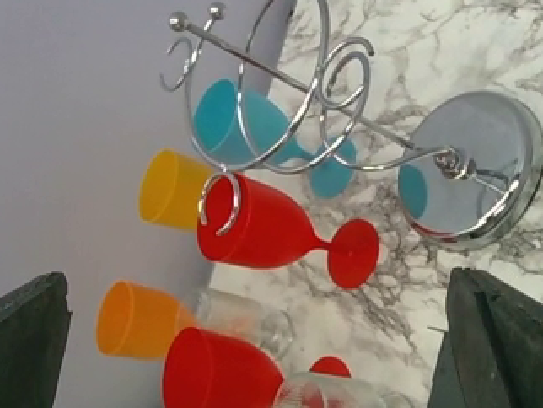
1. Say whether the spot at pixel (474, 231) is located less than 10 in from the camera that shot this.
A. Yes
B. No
B.
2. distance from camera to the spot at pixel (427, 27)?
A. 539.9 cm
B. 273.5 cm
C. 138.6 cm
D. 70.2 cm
D.
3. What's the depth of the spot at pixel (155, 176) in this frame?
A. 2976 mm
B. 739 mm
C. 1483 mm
B.
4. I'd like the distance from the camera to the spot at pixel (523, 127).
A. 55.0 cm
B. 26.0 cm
A.
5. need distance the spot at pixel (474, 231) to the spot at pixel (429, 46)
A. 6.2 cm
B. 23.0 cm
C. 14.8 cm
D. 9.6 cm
B.
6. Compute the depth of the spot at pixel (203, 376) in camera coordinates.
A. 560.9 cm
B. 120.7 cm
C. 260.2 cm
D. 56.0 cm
D.
